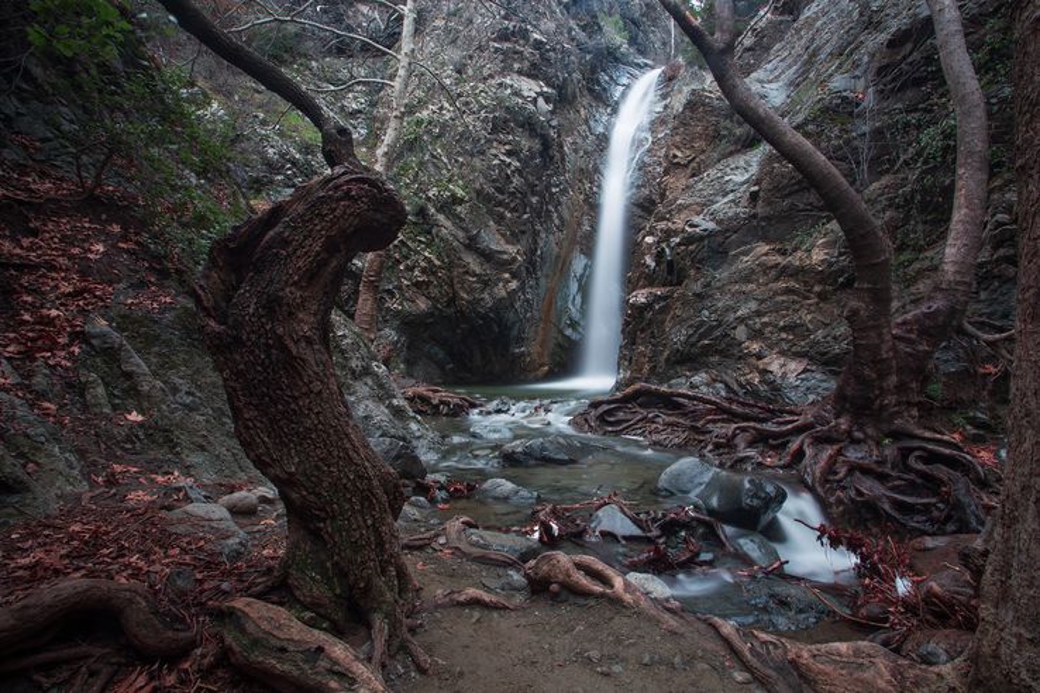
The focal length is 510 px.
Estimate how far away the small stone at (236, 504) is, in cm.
376.9
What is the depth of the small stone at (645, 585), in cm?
341.8
